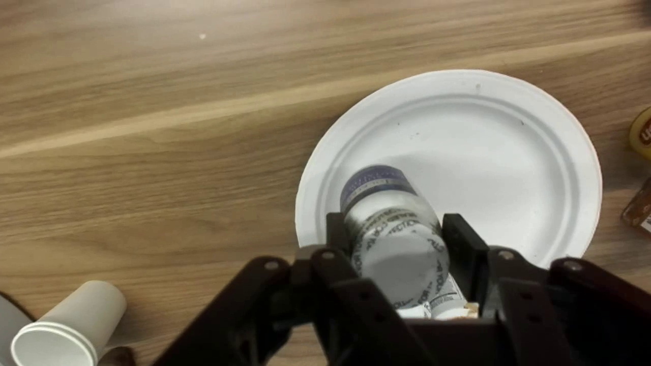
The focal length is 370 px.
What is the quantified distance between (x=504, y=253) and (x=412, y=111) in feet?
0.491

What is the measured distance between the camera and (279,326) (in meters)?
0.117

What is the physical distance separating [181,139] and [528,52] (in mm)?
251

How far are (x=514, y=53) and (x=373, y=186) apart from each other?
15.0 centimetres

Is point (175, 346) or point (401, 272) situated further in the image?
point (401, 272)

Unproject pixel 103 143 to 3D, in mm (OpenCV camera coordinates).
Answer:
(-172, -33, 286)

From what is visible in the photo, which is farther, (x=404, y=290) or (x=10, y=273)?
(x=10, y=273)

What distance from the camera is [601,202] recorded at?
28.5 centimetres

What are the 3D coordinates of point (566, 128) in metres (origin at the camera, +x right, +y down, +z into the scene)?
(0.154, -0.037, 0.241)

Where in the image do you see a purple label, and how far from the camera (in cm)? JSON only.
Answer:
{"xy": [378, 186], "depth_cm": 17.9}

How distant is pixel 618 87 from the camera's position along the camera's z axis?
0.253 meters

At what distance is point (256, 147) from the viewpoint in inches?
11.09

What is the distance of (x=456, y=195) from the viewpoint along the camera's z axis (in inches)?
11.31

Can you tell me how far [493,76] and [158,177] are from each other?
0.253m

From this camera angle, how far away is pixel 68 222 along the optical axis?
31.6 centimetres

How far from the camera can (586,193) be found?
257mm

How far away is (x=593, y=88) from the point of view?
254 millimetres

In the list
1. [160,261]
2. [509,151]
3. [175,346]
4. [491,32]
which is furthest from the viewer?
[160,261]
